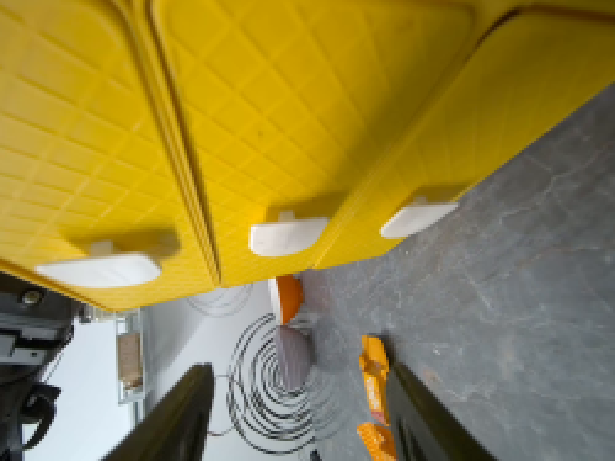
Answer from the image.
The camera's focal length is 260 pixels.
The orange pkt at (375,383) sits 26 centimetres from the camera.
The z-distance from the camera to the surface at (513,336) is 14 centimetres.
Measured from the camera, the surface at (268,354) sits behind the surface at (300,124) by 62 centimetres.
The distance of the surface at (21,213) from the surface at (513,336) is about 22 centimetres.
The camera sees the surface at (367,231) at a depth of 16 centimetres.
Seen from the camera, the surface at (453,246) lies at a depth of 17 centimetres.
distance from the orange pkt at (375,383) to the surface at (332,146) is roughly 25 centimetres
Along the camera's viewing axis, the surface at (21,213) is 7 centimetres out.
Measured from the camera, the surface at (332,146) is 8 centimetres away.
